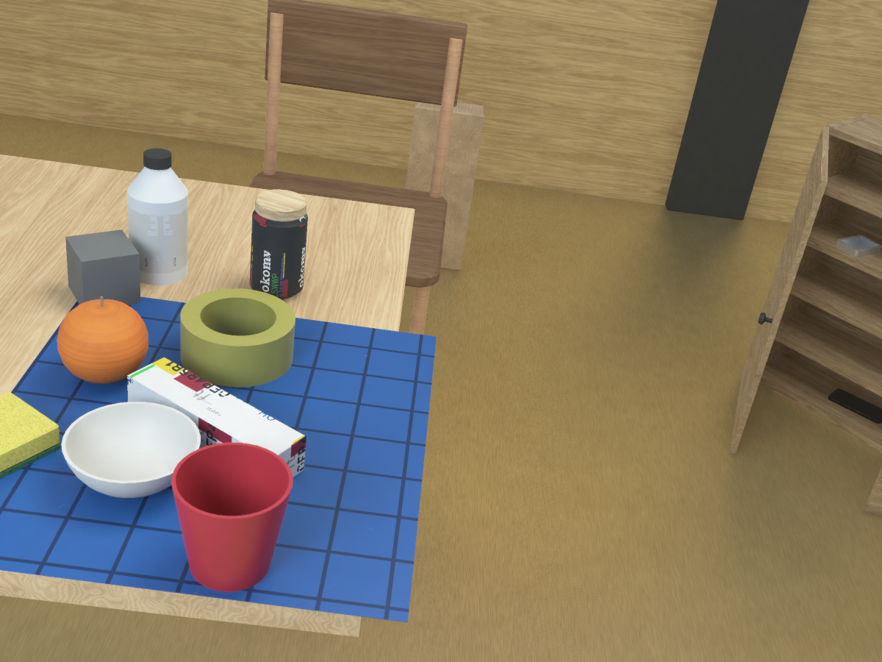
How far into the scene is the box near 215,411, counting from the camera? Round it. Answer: Maybe 94 cm.
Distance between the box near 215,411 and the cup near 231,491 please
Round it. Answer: Roughly 12 cm in a straight line.
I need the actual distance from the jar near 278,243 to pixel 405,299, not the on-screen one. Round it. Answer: Roughly 176 cm in a straight line.
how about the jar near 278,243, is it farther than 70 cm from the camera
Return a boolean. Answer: true
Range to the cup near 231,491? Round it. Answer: Around 84 cm.
